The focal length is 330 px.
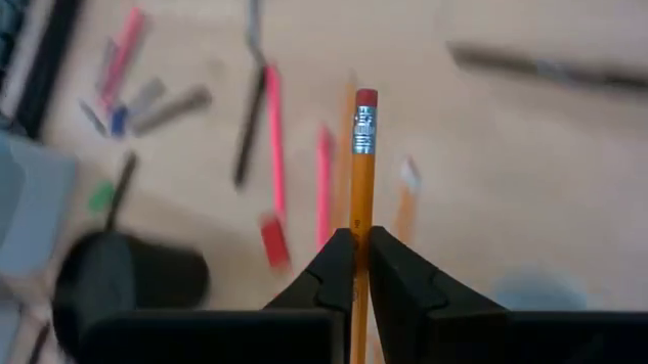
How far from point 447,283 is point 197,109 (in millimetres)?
393

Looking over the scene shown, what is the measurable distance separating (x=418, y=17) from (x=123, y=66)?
425 millimetres

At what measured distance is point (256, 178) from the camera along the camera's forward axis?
34.4 centimetres

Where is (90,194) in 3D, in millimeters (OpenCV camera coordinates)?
(-334, 18, 472)

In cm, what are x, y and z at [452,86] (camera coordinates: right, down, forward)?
(10.5, -7.8, 26.9)

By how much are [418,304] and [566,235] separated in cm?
21.7

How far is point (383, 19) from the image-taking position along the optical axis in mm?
306

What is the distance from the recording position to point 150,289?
11.01 inches

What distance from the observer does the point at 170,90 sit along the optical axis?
42.8 centimetres

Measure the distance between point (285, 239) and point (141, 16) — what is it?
411mm

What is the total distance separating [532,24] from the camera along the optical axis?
0.249m

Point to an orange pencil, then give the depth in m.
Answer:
(362, 193), 0.097 m

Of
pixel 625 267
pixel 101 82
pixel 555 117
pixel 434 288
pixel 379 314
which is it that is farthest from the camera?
pixel 101 82

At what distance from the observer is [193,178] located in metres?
0.385

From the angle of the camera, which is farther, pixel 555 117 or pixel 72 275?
pixel 72 275

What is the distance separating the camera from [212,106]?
389 millimetres

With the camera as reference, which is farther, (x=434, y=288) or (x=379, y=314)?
(x=379, y=314)

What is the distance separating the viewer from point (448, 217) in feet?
0.836
